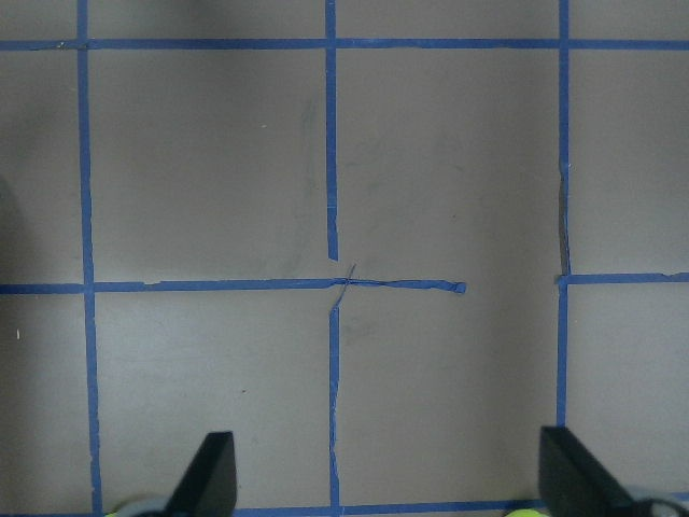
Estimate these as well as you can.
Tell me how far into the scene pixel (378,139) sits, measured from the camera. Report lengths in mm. Roughly 501 millimetres.
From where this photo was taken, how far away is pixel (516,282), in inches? 20.3 inches or so.
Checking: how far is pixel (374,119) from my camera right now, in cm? 50.0 centimetres.
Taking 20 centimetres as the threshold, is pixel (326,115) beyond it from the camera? yes
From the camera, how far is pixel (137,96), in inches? Pixel (137,96) sits about 19.2 inches away.
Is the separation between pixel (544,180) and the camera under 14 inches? no
